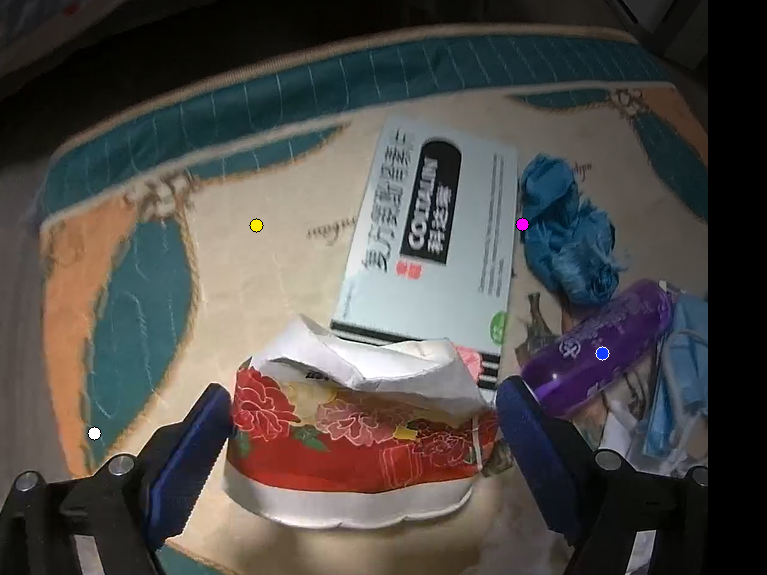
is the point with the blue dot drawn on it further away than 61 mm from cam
yes

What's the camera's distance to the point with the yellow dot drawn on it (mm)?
approximately 179 mm

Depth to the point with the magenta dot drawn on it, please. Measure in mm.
approximately 167 mm

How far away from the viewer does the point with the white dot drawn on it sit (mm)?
approximately 151 mm

